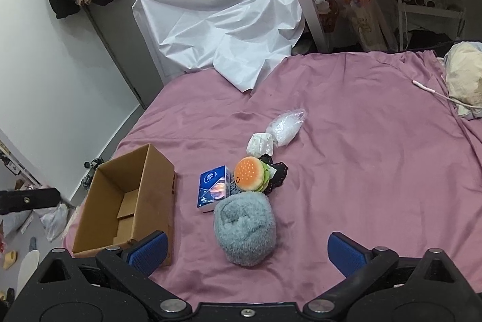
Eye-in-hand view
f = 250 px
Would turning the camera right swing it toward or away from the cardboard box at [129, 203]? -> Away from
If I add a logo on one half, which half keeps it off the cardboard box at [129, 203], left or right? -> Right
